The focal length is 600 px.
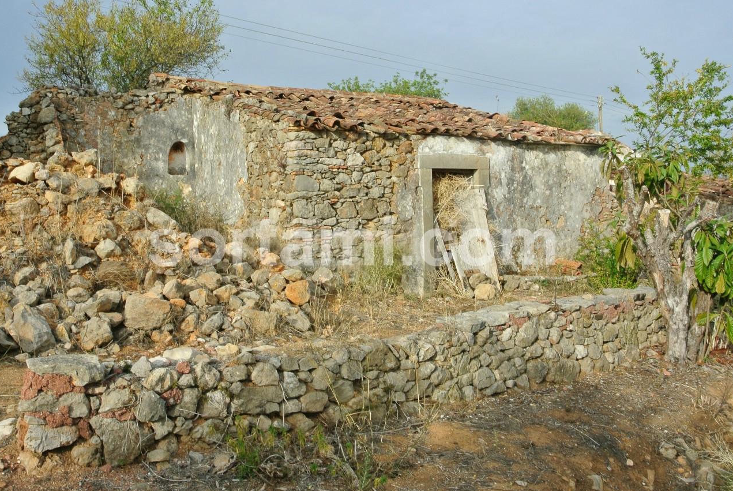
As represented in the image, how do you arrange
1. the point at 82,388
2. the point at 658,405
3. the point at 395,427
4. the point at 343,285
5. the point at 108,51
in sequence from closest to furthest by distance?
the point at 82,388 < the point at 395,427 < the point at 658,405 < the point at 343,285 < the point at 108,51

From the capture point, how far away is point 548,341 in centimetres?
687

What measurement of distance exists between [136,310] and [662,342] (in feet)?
21.8

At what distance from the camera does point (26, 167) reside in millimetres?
7315

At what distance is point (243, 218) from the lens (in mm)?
9271

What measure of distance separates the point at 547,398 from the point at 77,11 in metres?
13.3

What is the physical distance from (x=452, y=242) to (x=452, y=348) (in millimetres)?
3495

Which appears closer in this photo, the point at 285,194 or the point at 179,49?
the point at 285,194

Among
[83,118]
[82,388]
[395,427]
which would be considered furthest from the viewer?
[83,118]

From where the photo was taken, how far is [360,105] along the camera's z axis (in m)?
10.5

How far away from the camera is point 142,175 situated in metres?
10.5

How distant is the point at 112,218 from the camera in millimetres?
7296

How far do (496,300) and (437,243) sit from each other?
135cm

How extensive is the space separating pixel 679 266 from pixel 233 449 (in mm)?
6790

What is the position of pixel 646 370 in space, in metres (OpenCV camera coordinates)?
(3.42, 1.52, 7.45)

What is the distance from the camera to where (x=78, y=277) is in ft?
20.6

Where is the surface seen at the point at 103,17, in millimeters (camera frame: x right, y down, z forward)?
(-6153, -5328, 13957)

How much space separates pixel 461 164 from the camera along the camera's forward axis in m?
9.33

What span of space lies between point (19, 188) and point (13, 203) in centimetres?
29

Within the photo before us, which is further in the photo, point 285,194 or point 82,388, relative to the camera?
point 285,194

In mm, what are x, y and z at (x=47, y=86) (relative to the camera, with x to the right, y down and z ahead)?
(-5344, -2667, 9985)

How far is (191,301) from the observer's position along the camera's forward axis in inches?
246
